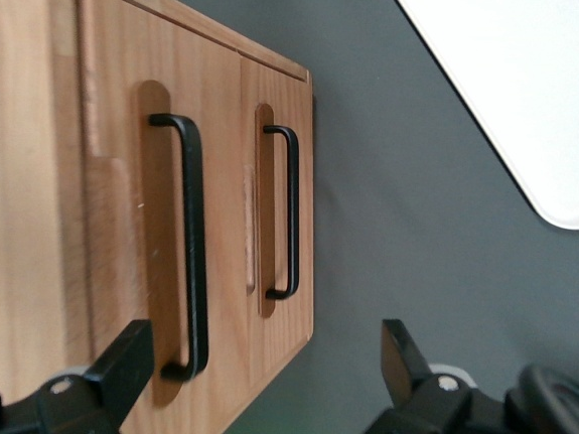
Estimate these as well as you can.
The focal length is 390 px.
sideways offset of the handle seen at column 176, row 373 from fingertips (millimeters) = 61 to the left
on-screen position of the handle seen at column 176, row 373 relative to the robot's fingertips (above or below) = below
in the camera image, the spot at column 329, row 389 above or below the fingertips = below
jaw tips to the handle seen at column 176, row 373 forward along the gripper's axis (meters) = 0.08
